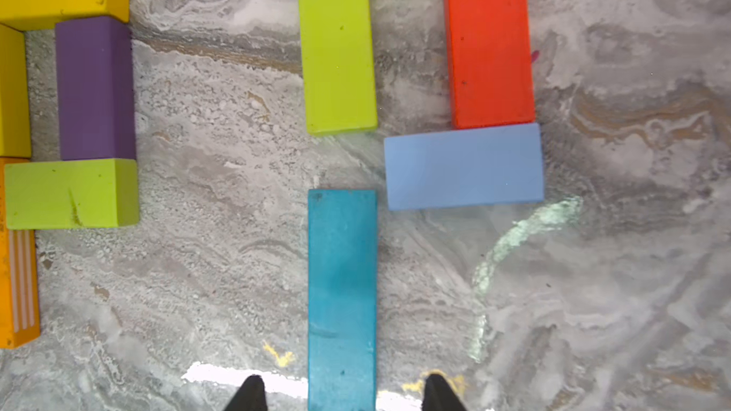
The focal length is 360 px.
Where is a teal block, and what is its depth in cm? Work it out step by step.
Position in the image: (342, 299)
Edge pixels: (307, 304), (377, 304)
Size in the image = 377 - 307 = 70 px
Real size ~ 2.9 cm
Distance from the camera = focal length * real size / size in the image = 360 * 2.9 / 70 = 14.9 cm
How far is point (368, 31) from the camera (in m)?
0.148
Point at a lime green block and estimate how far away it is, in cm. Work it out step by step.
Position in the image: (336, 51)
Edge pixels: (301, 55), (372, 51)
Size in the image = sqrt((372 - 301)**2 + (55 - 51)**2) = 71 px
Real size ~ 3.0 cm
Distance from the camera = focal length * real size / size in the image = 360 * 3.0 / 71 = 15.2 cm
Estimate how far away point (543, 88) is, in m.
0.153
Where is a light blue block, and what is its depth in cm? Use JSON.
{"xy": [465, 166], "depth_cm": 14.4}
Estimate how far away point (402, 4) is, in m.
0.160
